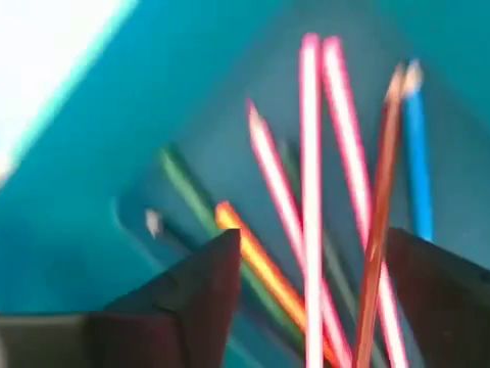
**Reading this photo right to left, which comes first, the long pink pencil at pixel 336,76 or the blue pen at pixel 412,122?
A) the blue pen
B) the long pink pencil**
A)

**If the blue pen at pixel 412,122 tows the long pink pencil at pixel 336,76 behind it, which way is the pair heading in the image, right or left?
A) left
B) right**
B)

